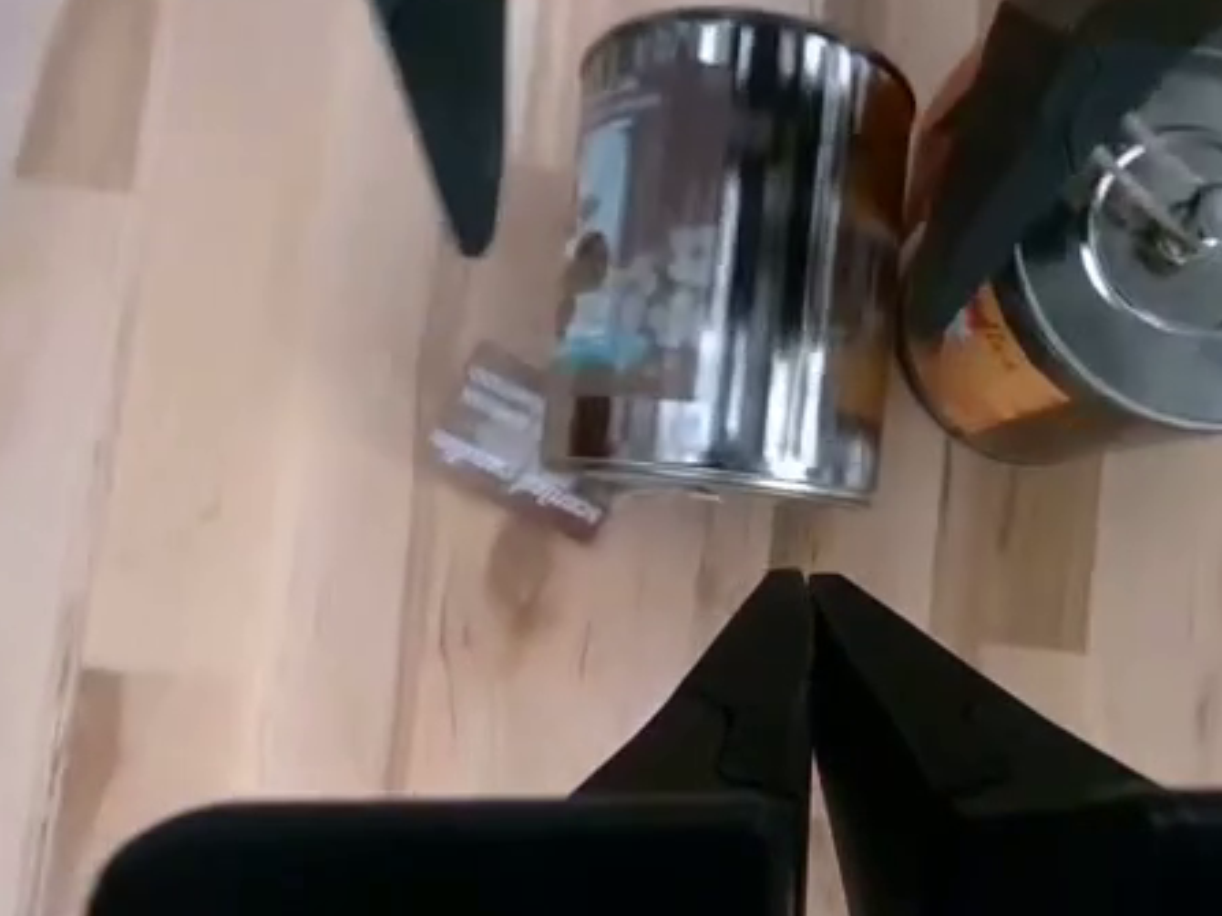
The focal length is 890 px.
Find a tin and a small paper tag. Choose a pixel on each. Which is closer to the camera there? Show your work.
Tin: pixel (747, 121), depth ≈ 15.4 cm
Small paper tag: pixel (485, 436), depth ≈ 23.5 cm
Compare the depths: 15.4 < 23.5
Closer: tin
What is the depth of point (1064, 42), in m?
0.118
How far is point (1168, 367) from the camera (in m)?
0.154
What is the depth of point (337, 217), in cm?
23.8
